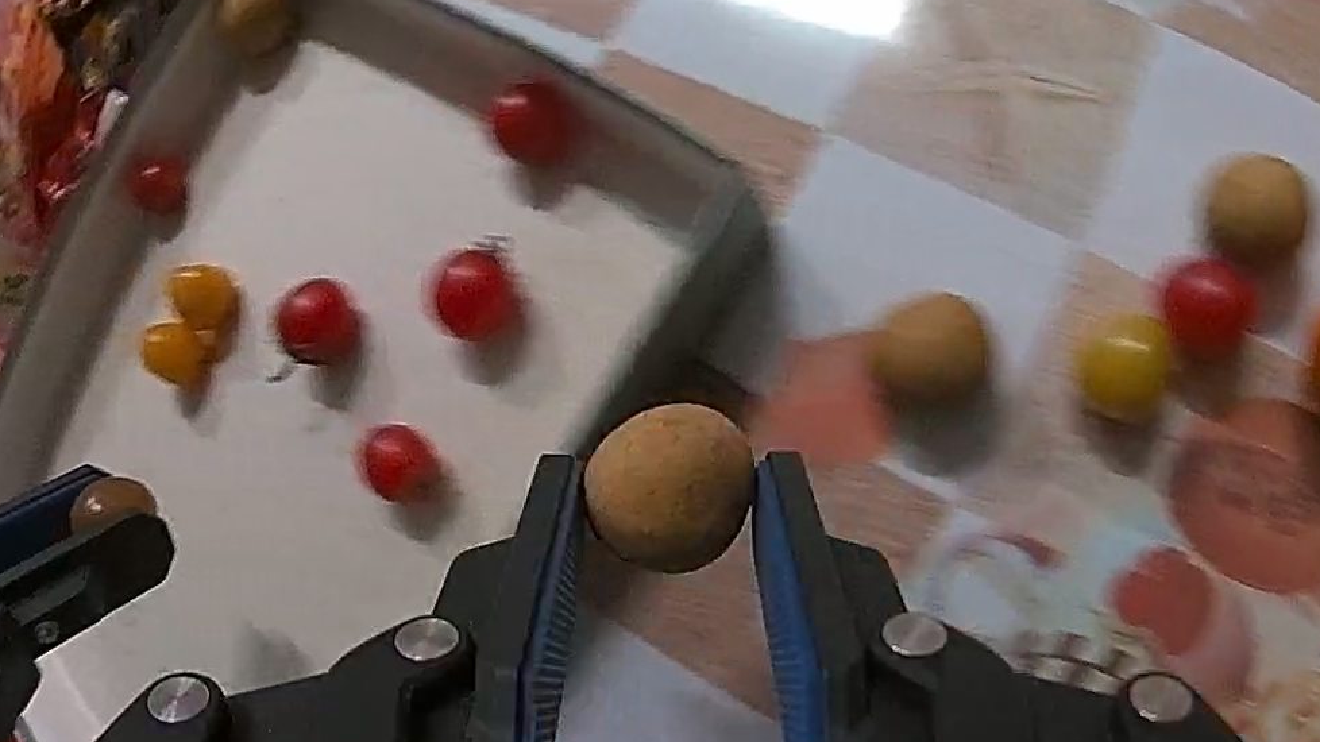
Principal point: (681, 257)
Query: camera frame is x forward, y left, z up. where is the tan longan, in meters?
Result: [0.111, 0.000, -0.029]
